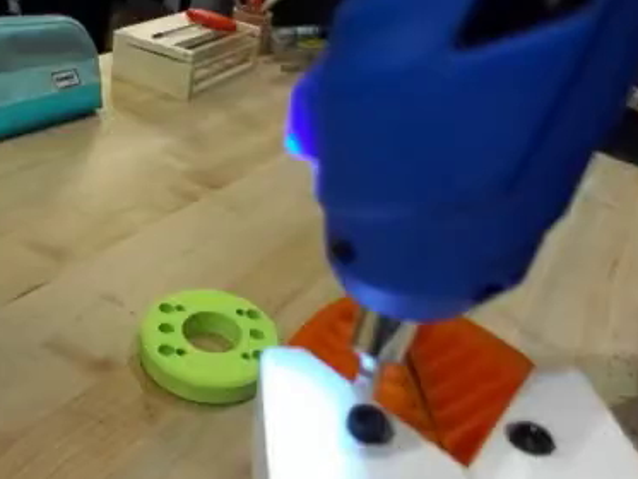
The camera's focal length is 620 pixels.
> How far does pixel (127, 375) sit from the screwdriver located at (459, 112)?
0.306 meters.
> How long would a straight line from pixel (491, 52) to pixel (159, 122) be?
0.576 meters.
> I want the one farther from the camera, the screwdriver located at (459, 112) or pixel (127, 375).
Pixel (127, 375).
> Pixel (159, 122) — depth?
0.624 meters.
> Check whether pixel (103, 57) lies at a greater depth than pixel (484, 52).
Yes.
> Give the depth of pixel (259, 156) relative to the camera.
0.614 meters.
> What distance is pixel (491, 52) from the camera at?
0.086 meters.
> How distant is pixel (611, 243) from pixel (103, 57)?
0.586 meters.
